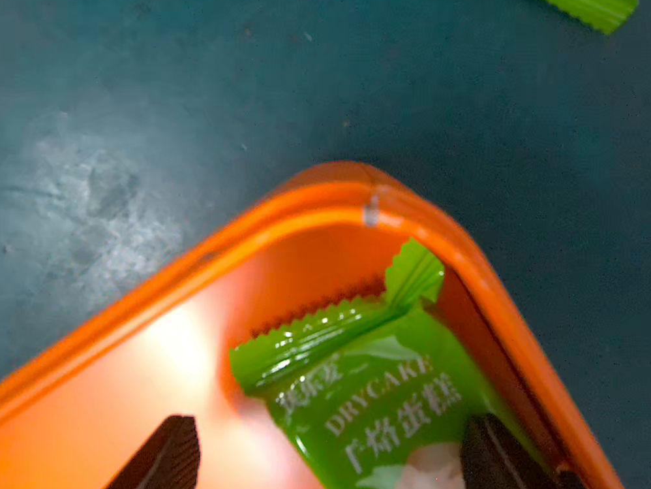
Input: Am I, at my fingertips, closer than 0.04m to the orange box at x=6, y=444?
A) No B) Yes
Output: A
